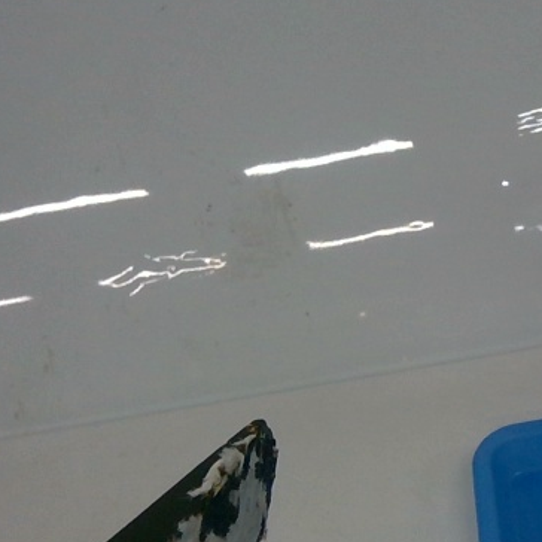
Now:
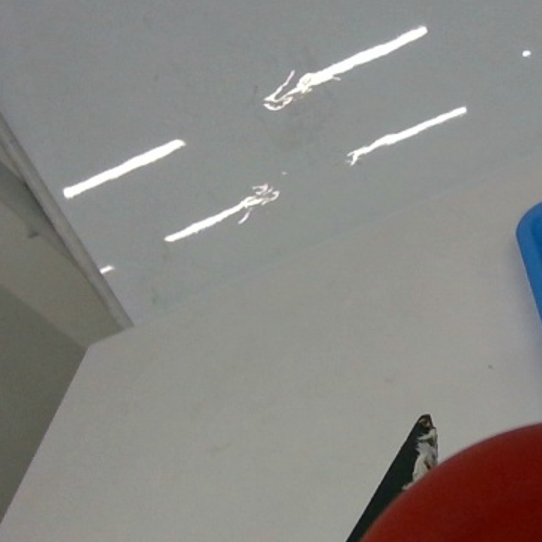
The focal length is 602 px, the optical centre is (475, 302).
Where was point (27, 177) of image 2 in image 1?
out of view
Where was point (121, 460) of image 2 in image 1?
out of view
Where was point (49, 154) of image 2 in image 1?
out of view
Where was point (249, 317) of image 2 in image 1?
[124, 472]
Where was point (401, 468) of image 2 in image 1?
on the gripper
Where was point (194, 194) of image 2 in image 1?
[104, 304]
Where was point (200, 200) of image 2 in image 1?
[109, 312]
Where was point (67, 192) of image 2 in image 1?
out of view
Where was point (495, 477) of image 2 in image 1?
on the gripper
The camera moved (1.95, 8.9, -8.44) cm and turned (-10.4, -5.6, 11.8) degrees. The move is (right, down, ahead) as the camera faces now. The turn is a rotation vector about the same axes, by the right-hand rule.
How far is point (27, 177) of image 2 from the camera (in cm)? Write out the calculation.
Same point in image 1: out of view, so can't triangulate
Depth ≈ 69.5 cm
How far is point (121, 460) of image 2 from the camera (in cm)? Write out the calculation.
Same point in image 1: out of view, so can't triangulate
Depth ≈ 58.1 cm
